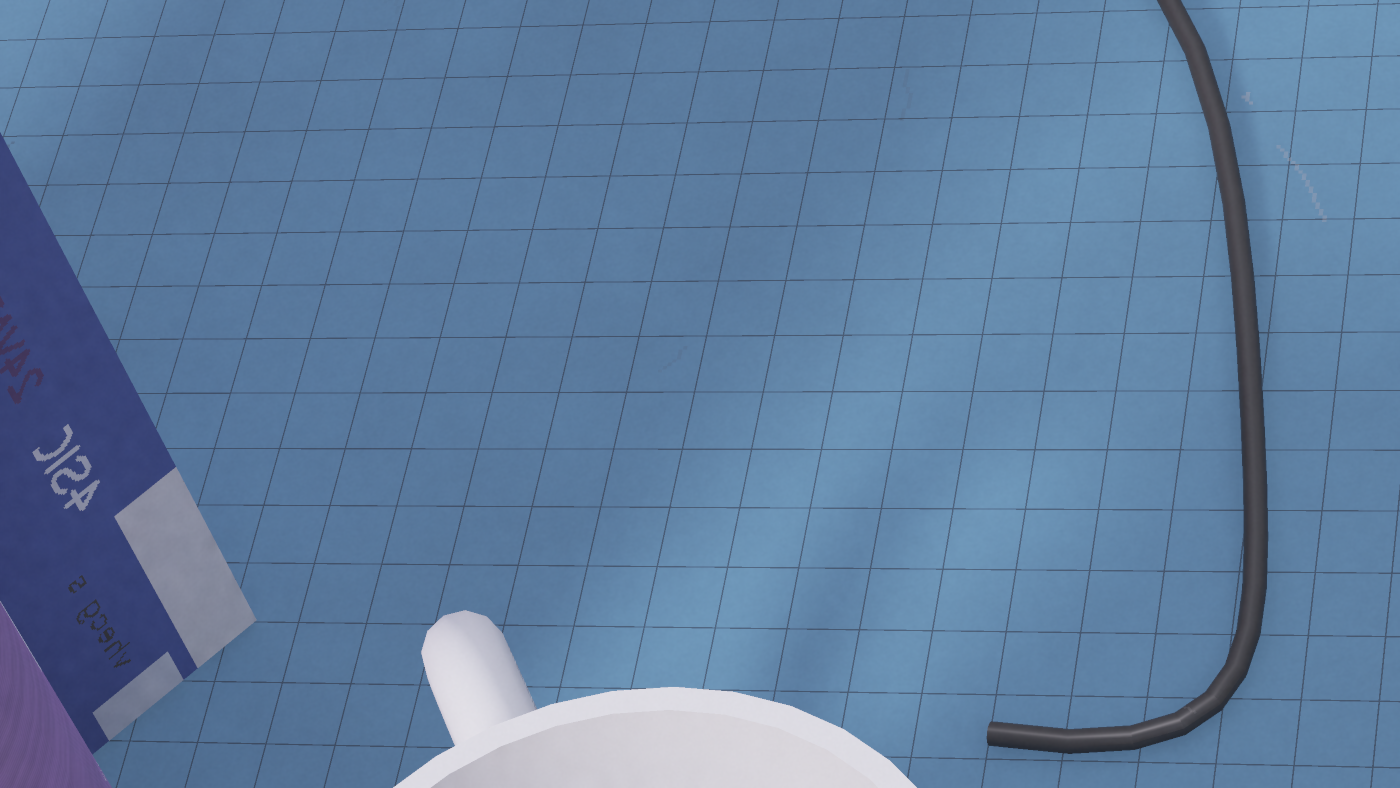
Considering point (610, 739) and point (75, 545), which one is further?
point (75, 545)

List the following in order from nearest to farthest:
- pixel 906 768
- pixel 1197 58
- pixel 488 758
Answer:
pixel 488 758 → pixel 906 768 → pixel 1197 58

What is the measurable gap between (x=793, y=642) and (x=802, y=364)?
0.046 metres

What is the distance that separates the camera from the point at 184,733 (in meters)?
0.601

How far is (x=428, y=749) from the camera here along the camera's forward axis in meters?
0.590

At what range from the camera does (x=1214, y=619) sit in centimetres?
57.5

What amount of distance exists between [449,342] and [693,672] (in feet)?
0.233

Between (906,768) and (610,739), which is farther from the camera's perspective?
(906,768)

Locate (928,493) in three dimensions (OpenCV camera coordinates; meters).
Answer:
(0.030, 0.013, 0.597)

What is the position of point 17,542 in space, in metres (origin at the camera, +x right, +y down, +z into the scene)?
(-0.086, 0.019, 0.571)

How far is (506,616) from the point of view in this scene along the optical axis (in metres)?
0.601

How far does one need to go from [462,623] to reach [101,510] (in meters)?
0.078

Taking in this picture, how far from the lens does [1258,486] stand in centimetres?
58.2

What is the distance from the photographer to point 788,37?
2.146 feet

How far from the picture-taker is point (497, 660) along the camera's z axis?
0.512 metres

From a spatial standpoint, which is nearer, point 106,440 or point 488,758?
point 488,758

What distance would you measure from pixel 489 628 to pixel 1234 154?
0.151 metres

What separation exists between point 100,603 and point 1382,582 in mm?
165

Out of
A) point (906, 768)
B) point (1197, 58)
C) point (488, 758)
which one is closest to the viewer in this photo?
point (488, 758)

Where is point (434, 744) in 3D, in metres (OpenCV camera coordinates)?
(-0.035, 0.046, 0.591)

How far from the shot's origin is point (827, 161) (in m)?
0.638

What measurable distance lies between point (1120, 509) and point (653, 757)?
0.112m

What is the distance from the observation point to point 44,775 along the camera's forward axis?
519mm
